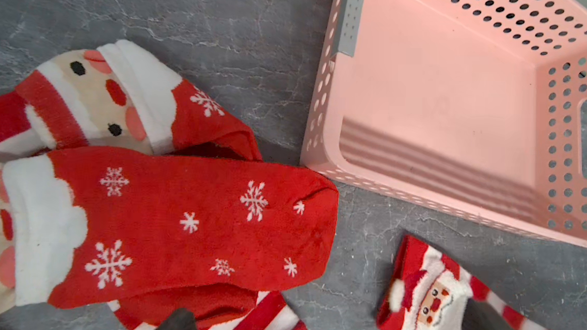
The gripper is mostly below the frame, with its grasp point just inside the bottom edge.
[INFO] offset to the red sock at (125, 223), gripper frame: 11.1 centimetres to the left, 3.9 centimetres down, 8.7 centimetres forward
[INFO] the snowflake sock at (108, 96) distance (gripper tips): 18.1 centimetres
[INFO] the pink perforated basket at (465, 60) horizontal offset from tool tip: 14.4 centimetres to the right
